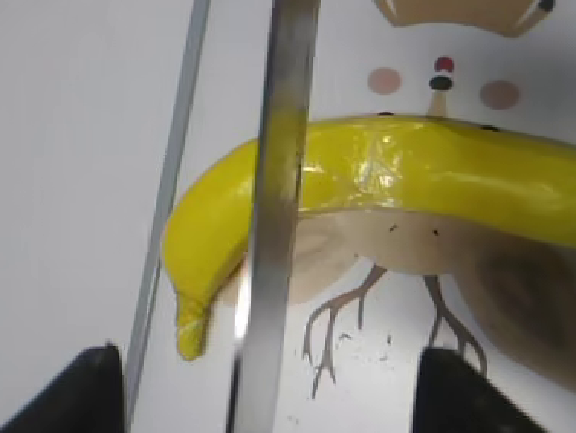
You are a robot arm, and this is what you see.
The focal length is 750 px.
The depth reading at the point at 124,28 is 13.0 inches.
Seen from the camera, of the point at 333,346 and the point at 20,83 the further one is the point at 20,83.
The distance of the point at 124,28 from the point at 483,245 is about 7.1 inches.
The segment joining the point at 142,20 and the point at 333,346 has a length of 6.4 inches.
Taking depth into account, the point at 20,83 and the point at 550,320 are 9.9 inches apart.
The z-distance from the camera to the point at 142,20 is 12.9 inches.
